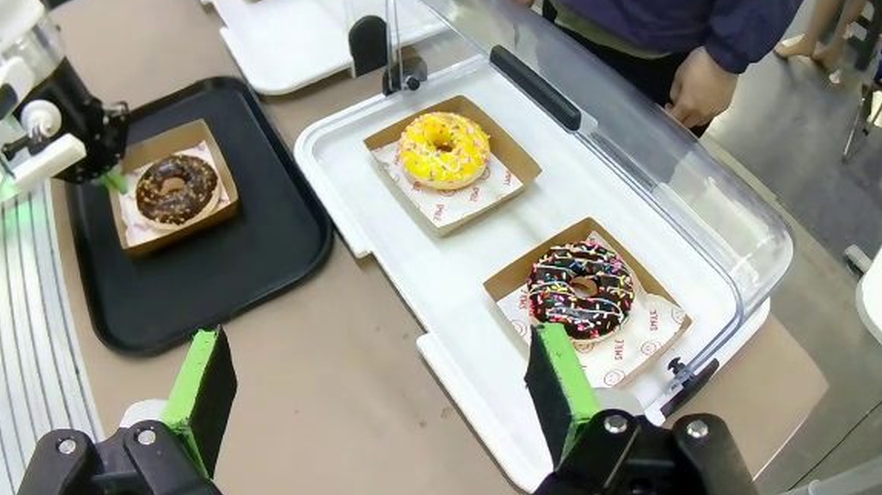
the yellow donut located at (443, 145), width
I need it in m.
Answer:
around 0.091 m
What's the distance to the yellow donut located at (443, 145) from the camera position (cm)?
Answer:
around 58.8 cm
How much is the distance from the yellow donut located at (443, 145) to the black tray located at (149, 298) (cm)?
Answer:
around 34.9 cm
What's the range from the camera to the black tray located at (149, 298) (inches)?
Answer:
around 20.9 in
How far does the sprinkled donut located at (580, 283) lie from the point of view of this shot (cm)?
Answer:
around 45.7 cm
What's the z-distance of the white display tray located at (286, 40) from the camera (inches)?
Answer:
around 30.1 in
